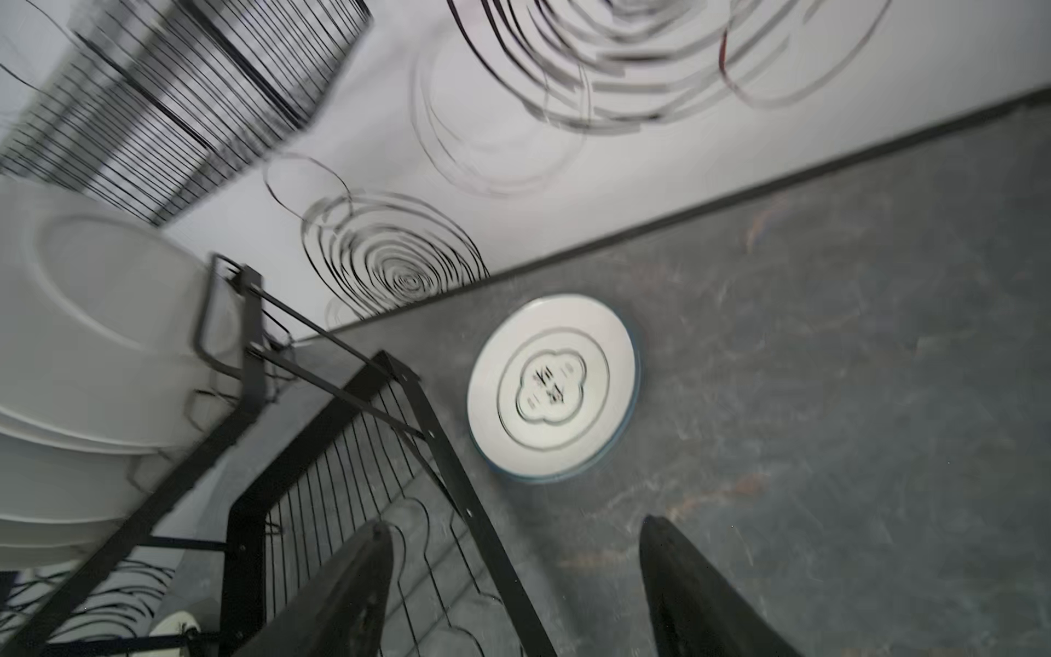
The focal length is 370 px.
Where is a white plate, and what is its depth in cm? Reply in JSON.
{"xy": [552, 388], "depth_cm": 39.8}
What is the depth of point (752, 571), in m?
0.252
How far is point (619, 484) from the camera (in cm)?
32.3
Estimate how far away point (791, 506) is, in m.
0.259
